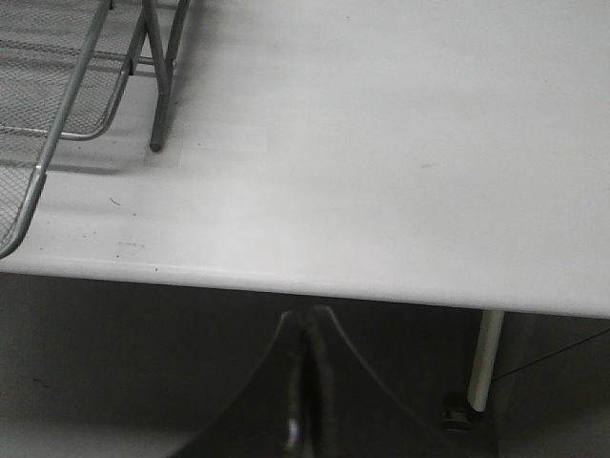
Query: the depth at pixel <107, 356>? (Unit: metres) Tell me briefly.
Result: Approximately 0.979m.
Query: Work out how far pixel <389, 300> is from the camera's viewpoint. (Unit: metres) Tell me briefly.
Result: Roughly 0.368m.
Query: I'd like the distance from the camera to pixel <86, 161>. (Unit: metres) Tell me briefly.
Result: Pixel <86, 161> sits about 0.397m away.
Query: Can you tell how much farther the camera is from pixel <415, 160> than from pixel <75, 129>? (Unit: metres) Tell me briefly.
Result: Pixel <415, 160> is farther by 0.065m.
Query: Could you estimate how far pixel <278, 83> is from the camera? (Unit: metres) Tell me briefly.
Result: The camera is 0.456m from pixel <278, 83>.
